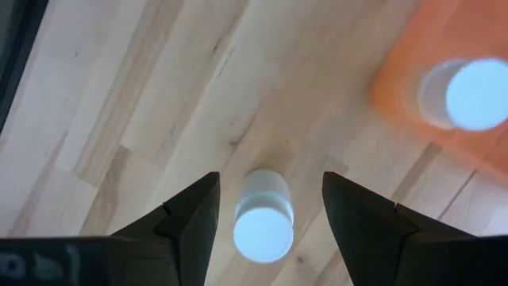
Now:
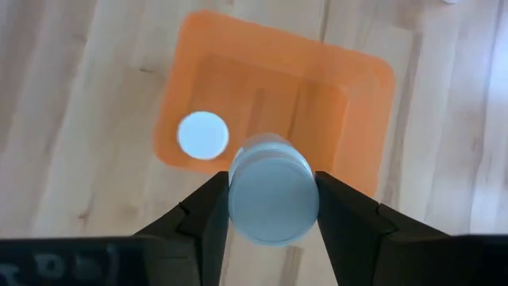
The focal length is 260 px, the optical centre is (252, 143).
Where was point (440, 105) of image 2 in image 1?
out of view
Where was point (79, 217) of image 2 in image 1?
[229, 143]
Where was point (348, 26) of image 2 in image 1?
out of view
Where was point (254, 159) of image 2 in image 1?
moved
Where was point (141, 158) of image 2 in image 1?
[318, 95]
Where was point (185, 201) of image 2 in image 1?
on the gripper
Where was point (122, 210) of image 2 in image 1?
[277, 151]
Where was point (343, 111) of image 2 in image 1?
out of view
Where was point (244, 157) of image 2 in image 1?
moved
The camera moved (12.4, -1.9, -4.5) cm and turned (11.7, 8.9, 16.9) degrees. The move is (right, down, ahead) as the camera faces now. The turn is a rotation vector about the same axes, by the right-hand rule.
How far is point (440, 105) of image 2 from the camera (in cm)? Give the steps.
In image 1: out of view, so can't triangulate
Depth by eye: about 29.8 cm
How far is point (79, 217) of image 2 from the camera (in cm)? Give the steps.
In image 1: (229, 143)
Lens distortion: small
With the camera's turn undone = (229, 143) rotated by (-11.7, -8.9, -16.9) degrees = (196, 210)
Shift in x = 196 - 79 = 117 px
Pixels from centre = 196 - 252 = -56 px
Depth = (focal length * move right - pixels from centre * move ahead) / shift = (260 * 12.4 - (-56) * (-4.5)) / 117 = (3224 - 252) / 117 = 2972 / 117 = 25.4 cm
